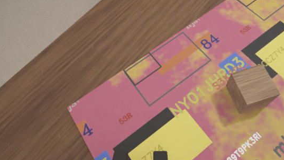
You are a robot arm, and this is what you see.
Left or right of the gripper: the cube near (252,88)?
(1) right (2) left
(1) right
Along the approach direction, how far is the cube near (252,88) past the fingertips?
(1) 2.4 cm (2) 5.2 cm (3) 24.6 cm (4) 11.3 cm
(4) 11.3 cm
